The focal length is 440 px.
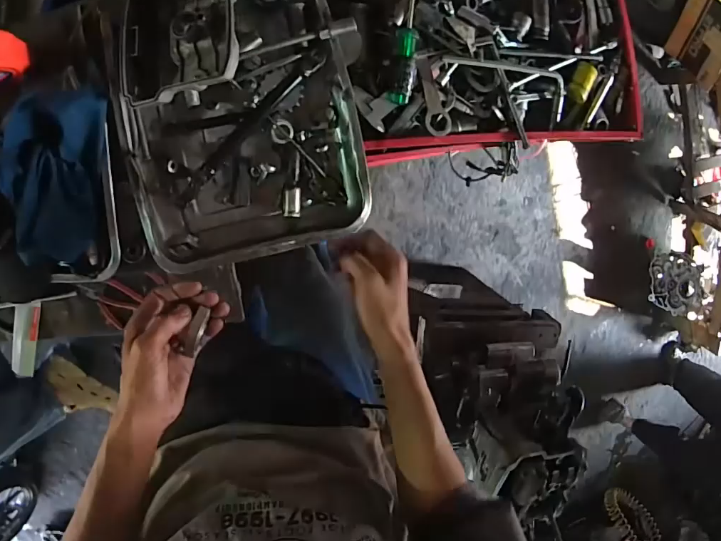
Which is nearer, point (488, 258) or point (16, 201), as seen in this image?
point (16, 201)

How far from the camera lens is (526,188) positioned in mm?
1370

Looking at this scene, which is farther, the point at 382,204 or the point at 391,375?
the point at 382,204

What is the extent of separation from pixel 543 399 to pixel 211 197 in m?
0.634

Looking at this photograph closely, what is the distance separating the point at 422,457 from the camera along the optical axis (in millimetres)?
403

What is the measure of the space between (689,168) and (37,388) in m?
2.236

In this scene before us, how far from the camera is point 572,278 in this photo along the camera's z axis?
1495 mm

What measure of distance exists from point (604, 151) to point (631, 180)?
0.614 ft

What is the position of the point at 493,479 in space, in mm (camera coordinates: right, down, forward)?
(201, 299, 563)

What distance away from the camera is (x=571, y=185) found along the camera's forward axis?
1.396 metres

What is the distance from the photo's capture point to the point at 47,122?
41.0cm

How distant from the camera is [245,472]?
0.379 meters

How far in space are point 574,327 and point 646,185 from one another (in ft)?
2.045

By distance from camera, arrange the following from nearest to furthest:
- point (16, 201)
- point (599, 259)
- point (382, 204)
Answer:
point (16, 201)
point (382, 204)
point (599, 259)

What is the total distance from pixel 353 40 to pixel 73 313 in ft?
1.881

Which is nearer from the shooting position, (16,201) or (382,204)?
(16,201)

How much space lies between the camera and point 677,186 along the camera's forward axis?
1.454 metres

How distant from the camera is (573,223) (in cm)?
142.4

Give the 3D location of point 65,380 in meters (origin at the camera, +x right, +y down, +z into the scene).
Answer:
(-0.752, 0.308, 0.928)

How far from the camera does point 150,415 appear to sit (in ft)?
1.074

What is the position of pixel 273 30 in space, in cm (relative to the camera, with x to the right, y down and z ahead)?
(-10.7, -32.0, 51.5)

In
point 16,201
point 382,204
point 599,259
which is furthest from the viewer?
point 599,259

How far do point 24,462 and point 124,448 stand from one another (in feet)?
5.323
